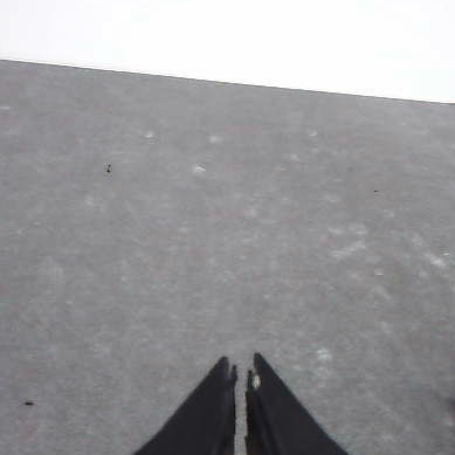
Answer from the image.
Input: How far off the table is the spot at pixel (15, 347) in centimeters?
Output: 0.0 cm
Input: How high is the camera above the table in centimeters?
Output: 20.6 cm
